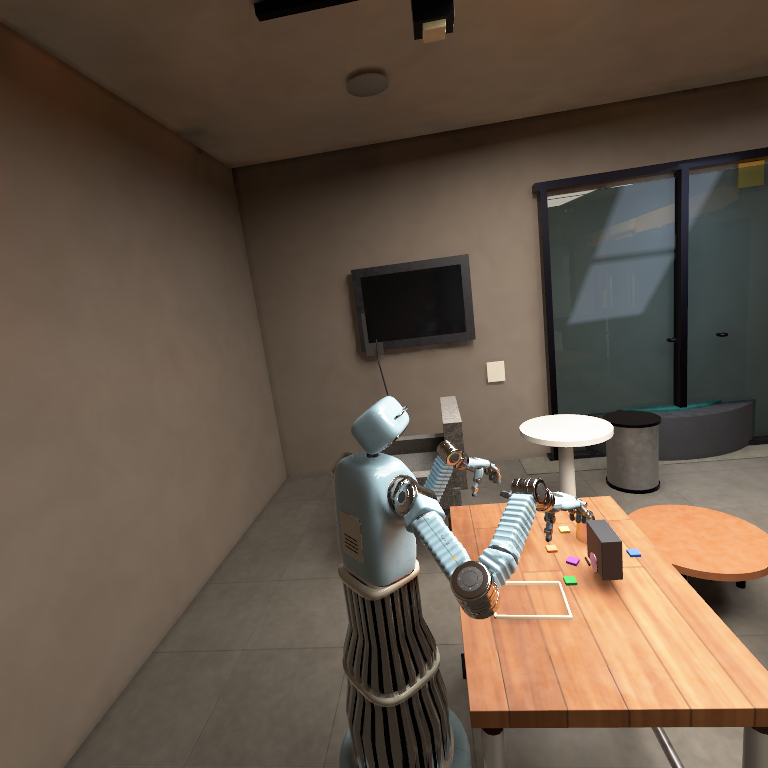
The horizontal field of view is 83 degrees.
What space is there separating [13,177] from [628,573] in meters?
2.908

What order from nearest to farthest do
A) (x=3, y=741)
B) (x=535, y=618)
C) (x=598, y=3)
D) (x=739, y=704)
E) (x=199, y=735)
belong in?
(x=739, y=704) → (x=535, y=618) → (x=3, y=741) → (x=199, y=735) → (x=598, y=3)

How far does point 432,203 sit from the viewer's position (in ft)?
13.346

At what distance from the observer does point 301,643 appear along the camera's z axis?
2385 millimetres

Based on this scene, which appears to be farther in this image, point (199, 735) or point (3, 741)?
point (199, 735)

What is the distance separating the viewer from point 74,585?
2007 mm

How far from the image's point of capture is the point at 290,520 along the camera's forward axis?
380.2 centimetres

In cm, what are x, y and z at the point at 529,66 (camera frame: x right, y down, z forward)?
(98.6, -215.2, 294.0)

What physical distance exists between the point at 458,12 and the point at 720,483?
149.83 inches

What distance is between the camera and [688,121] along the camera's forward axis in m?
3.729

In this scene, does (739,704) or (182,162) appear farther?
(182,162)

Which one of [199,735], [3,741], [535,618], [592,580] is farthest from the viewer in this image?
[199,735]

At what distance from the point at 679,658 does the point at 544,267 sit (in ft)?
11.316

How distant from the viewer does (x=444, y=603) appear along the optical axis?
255.1 cm

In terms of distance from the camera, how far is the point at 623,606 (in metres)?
1.268

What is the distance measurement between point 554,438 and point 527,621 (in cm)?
193.4

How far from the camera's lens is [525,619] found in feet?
4.153

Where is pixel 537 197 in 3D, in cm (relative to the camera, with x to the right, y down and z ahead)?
(139.3, -169.2, 393.7)

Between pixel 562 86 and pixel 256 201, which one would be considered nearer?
pixel 562 86

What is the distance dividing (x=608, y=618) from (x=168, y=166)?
365.4cm

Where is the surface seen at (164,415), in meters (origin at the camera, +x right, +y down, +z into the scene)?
(-1.410, 0.202, 2.787)

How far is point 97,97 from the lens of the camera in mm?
2481

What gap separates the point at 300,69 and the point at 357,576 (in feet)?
9.296
